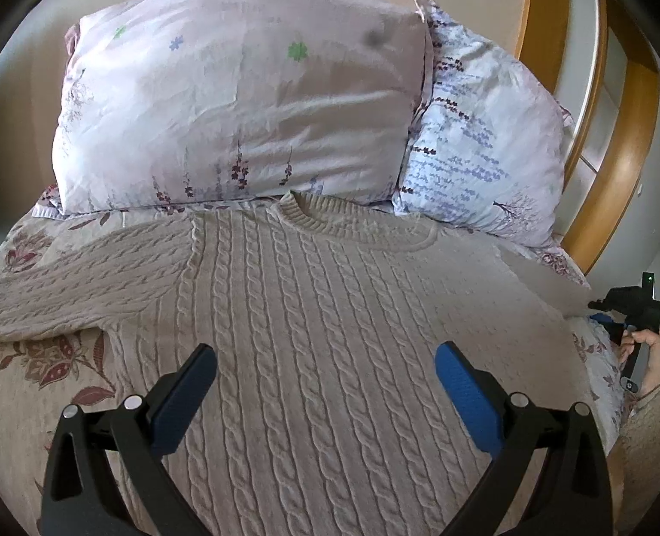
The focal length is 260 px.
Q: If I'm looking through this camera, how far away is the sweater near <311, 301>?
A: 221 mm
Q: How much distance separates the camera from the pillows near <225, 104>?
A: 220 mm
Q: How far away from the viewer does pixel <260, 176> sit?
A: 292 mm
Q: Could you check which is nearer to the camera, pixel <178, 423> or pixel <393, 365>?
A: pixel <178, 423>
